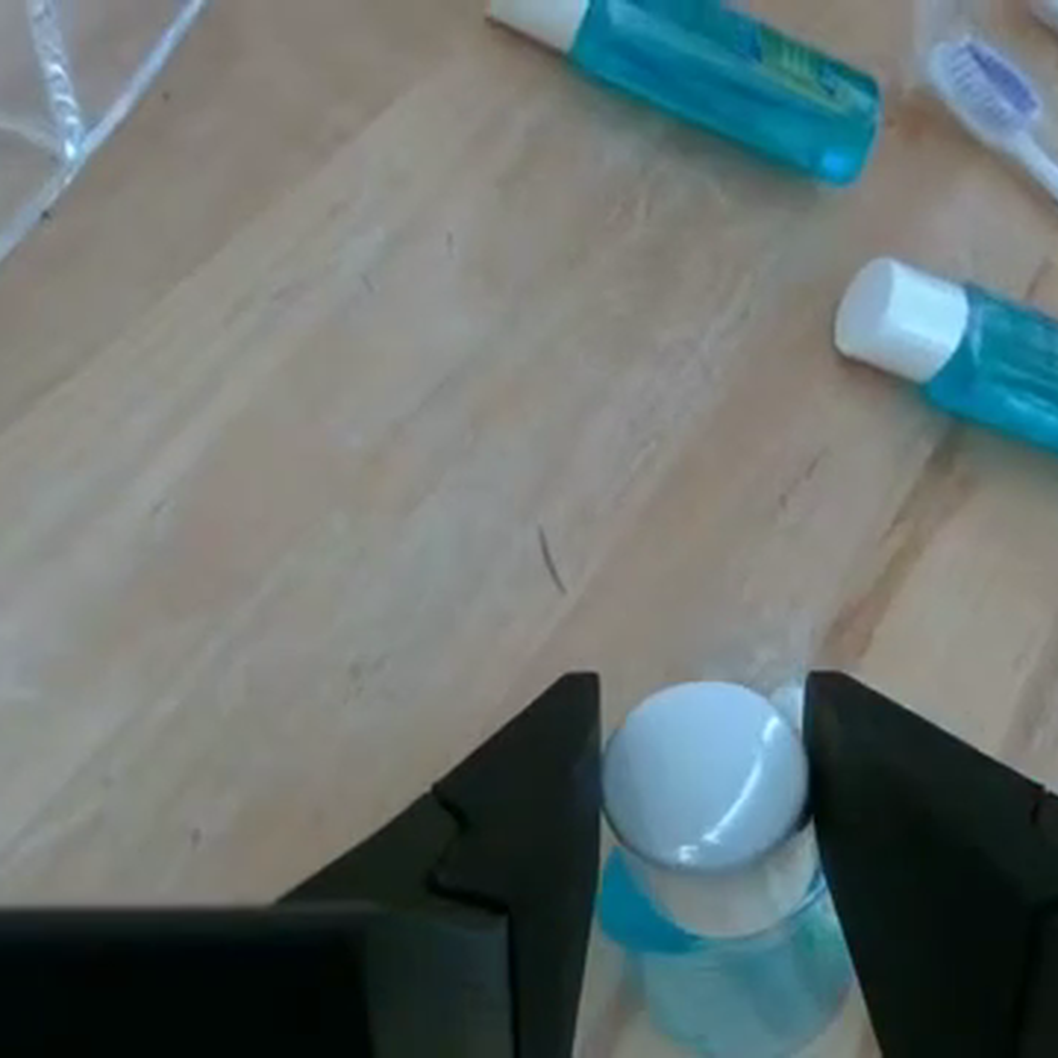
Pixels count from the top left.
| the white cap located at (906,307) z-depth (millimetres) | 206 |
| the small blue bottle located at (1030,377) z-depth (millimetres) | 215 |
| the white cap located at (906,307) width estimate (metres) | 0.027 |
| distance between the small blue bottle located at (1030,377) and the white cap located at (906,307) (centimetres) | 3.5 |
